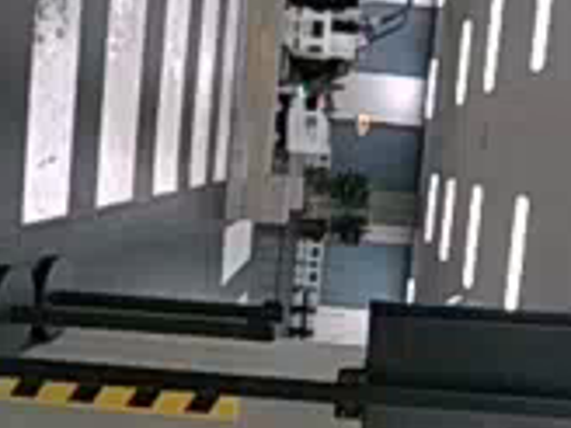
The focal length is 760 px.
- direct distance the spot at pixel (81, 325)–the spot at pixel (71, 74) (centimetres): 91
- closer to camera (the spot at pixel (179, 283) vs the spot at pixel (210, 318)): spot at pixel (210, 318)
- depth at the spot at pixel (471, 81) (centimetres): 945
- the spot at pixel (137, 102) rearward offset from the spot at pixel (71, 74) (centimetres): 83
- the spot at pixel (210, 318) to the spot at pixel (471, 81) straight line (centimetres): 757
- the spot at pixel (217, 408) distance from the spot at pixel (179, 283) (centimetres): 257
